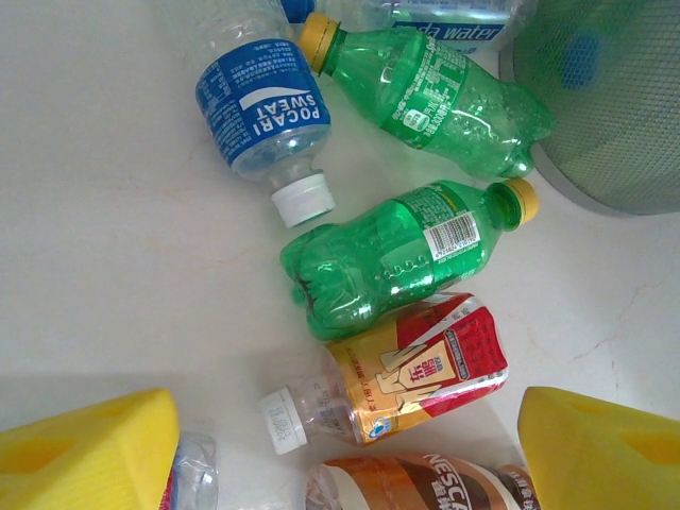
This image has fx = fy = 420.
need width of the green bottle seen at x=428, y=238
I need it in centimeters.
5.4 cm.
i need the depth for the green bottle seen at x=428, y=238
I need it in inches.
8.4 in.
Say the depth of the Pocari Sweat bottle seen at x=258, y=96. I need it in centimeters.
19.8 cm.
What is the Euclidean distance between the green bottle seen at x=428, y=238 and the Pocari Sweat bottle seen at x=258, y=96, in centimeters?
10.8 cm.
